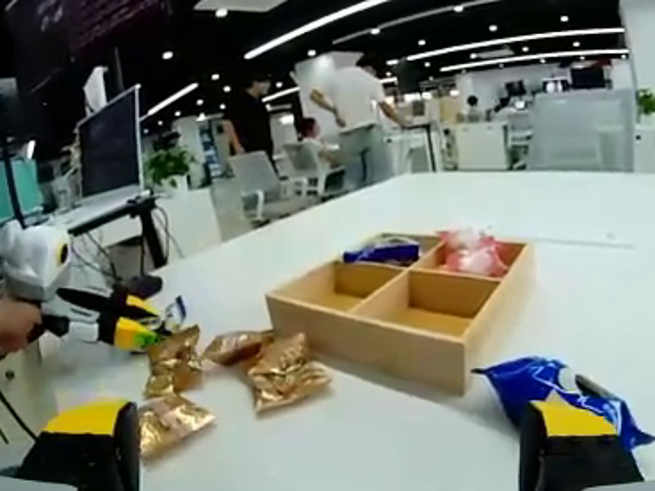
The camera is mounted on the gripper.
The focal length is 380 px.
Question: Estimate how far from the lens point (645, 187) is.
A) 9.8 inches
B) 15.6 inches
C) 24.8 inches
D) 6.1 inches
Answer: C

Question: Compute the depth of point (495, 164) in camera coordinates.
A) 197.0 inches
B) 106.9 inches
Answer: A

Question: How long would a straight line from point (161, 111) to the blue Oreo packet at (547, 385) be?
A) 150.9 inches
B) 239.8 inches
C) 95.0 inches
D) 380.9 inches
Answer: B

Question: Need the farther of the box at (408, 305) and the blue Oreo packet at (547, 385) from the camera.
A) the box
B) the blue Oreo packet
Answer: A

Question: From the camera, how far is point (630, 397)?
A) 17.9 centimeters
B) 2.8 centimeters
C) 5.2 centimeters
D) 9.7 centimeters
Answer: A

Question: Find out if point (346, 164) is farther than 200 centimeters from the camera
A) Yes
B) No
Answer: A

